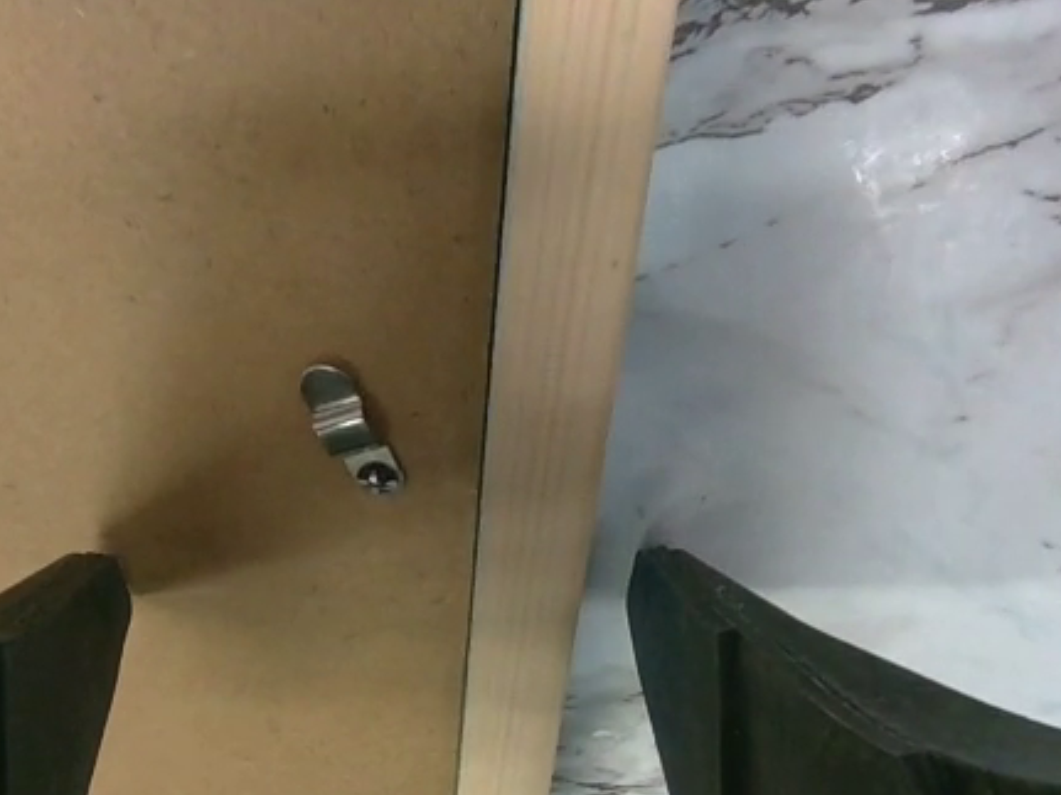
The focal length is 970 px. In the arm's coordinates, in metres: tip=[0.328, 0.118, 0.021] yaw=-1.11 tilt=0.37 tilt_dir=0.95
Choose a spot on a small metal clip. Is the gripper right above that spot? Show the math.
Small metal clip: at (328, 390)
Spot straight below the gripper: (378, 566)
Gap right in the image ≈ -0.005 m
Gap up in the image ≈ 0.032 m
Image right, in the arm's axes = (cos(yaw), sin(yaw)) = (cos(-1.11), sin(-1.11)) = (0.445, -0.896)
Image up, in the arm's axes = (-sin(yaw), cos(yaw)) = (0.896, 0.445)
Move = gap right * image right + gap up * image up = -0.005 * (0.445, -0.896) + 0.032 * (0.896, 0.445) = (0.026, 0.019) m
New position = tip + move = (0.328, 0.118) + (0.026, 0.019) = (0.354, 0.137) m
Length of the move = sqrt(0.026^2 + 0.019^2) = 0.032 m
Lined up (within 0.02 m)? 0.032 >= 0.02, so no
